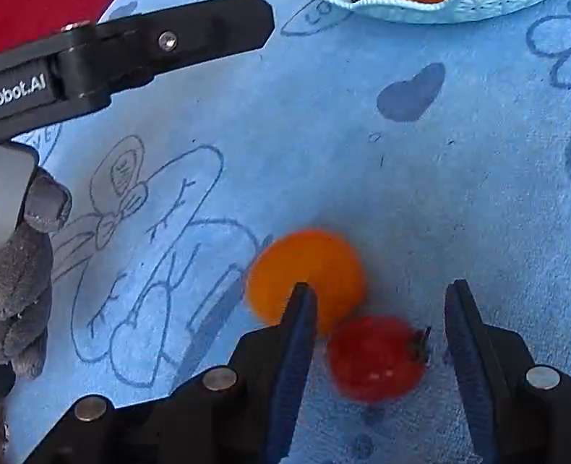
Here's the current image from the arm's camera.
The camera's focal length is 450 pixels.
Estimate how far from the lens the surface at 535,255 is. 12.6 centimetres
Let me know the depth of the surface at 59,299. 26.9 centimetres
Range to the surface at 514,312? 12.2 centimetres
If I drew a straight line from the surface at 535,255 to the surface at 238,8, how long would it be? 12.3 centimetres
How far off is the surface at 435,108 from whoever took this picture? 18.1 centimetres
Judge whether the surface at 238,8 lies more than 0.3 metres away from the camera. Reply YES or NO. NO
